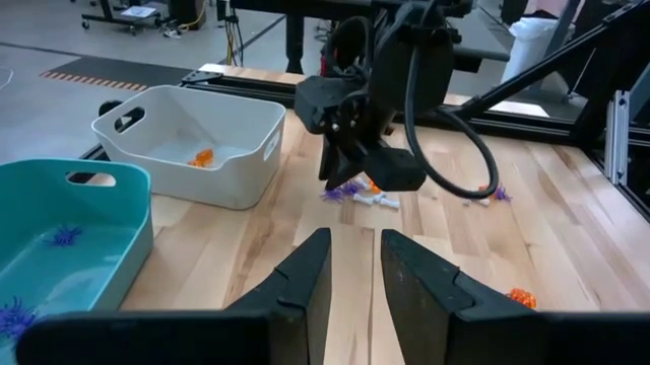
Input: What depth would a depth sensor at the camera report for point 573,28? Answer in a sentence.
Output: The distance from the camera to point 573,28 is 273.1 cm.
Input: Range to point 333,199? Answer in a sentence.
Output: The camera is separated from point 333,199 by 41.8 cm.
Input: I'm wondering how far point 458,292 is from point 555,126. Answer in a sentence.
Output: The real-world distance between point 555,126 and point 458,292 is approximately 68.0 cm.
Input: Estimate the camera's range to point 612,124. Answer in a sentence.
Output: The camera depth at point 612,124 is 51.8 cm.
